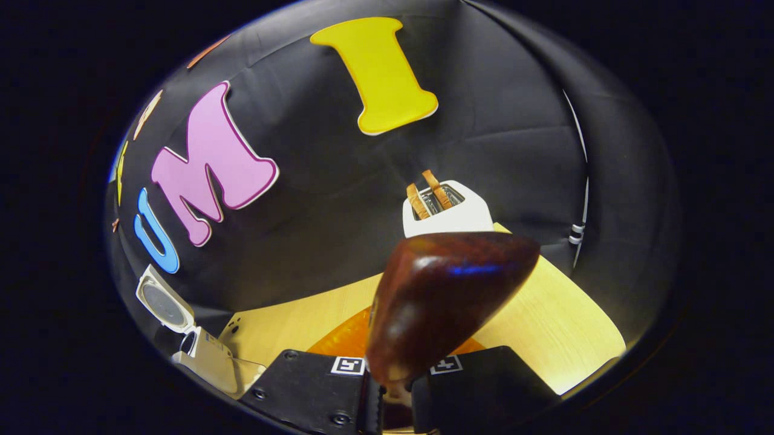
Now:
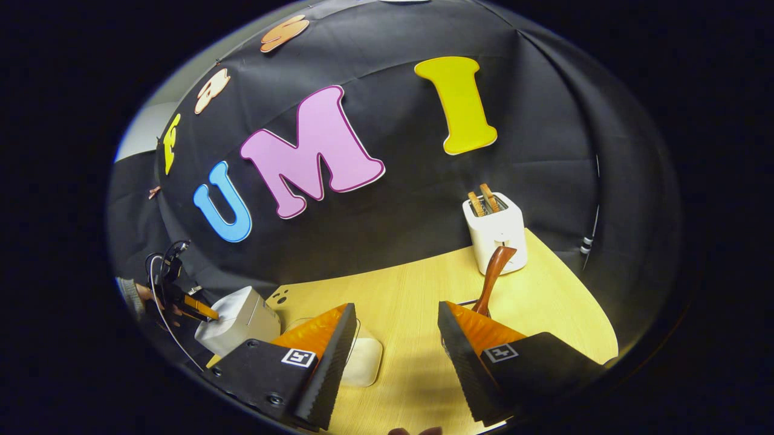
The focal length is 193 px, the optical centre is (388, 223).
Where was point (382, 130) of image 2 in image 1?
[270, 119]
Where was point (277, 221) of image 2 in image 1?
[195, 249]
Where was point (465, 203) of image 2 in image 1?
[407, 201]
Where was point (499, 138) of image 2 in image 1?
[441, 106]
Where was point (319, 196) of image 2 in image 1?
[218, 216]
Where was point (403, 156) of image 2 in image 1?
[307, 149]
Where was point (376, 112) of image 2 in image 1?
[263, 98]
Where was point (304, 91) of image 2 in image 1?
[199, 96]
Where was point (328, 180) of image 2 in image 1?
[221, 196]
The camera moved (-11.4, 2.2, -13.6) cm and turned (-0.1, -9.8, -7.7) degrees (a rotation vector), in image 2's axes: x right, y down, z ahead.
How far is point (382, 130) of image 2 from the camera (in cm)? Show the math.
Match in image 1: (270, 119)
Lens distortion: too large to triangulate
Estimated depth ≈ 40.2 cm
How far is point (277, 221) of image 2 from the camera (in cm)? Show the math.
Match in image 1: (195, 249)
Lens distortion: too large to triangulate
Estimated depth ≈ 53.6 cm
